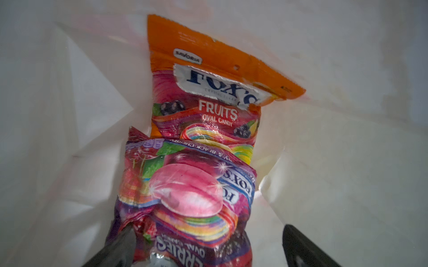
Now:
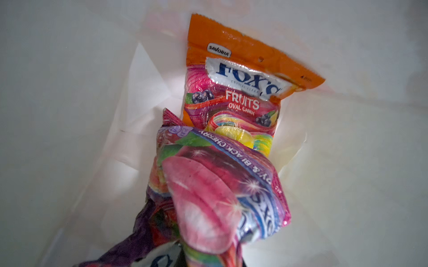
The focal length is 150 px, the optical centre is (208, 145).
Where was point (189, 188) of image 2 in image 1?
moved
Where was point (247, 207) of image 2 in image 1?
moved
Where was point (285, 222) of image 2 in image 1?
moved
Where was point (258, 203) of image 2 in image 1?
moved
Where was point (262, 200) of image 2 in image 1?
moved
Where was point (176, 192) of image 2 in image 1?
moved
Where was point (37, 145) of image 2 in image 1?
out of view
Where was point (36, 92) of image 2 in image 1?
out of view
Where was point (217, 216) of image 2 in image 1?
moved
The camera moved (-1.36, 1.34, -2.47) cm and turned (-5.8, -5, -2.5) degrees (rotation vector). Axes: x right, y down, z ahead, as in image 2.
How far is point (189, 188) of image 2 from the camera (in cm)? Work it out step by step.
Same point in image 1: it moved, so can't triangulate
Estimated depth ≈ 8.1 cm
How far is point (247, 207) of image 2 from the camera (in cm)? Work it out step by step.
Same point in image 1: it moved, so can't triangulate
Estimated depth ≈ 7.9 cm
